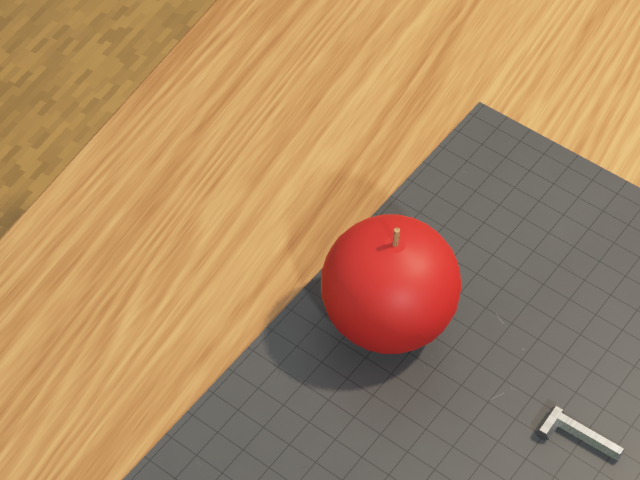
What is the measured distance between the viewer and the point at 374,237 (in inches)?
24.11

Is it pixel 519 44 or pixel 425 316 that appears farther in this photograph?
pixel 519 44

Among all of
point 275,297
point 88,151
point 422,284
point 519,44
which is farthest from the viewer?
point 519,44

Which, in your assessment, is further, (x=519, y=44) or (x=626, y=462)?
(x=519, y=44)

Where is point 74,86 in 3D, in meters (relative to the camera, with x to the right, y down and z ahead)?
(-0.288, -0.180, 1.659)

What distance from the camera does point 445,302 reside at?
611mm

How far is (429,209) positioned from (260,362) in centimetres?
12.2

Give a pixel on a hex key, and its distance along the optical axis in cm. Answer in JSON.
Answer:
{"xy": [577, 431], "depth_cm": 61.5}

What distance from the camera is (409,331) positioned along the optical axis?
60.9 cm

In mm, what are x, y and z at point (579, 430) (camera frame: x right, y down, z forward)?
(113, 83, 614)

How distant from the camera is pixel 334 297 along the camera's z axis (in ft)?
2.016

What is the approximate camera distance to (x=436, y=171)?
0.711 meters

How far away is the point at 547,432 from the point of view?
0.613 m

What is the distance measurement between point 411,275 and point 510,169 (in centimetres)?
13.5

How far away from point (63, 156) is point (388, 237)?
40.74 inches

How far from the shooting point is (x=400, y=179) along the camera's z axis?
2.327ft

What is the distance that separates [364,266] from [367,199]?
0.329ft

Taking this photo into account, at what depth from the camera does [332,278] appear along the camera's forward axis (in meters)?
0.615
